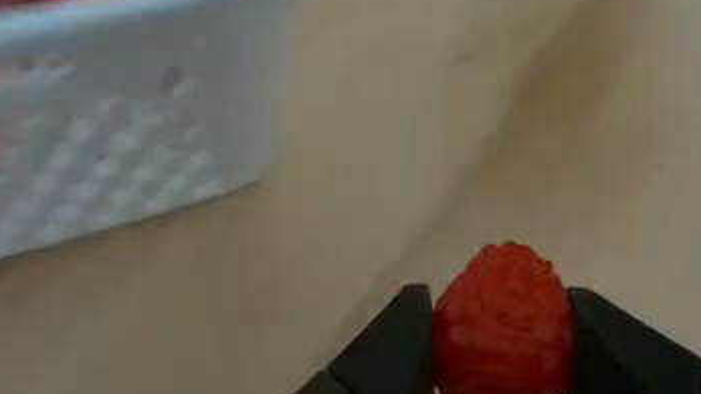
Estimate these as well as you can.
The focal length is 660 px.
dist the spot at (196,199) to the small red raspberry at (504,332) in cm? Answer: 9.2cm
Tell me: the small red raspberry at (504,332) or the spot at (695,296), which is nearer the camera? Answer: The small red raspberry at (504,332)
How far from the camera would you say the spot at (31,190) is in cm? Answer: 12.5cm
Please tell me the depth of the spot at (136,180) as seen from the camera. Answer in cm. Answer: 13.4cm
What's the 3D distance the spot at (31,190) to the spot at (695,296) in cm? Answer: 15.8cm
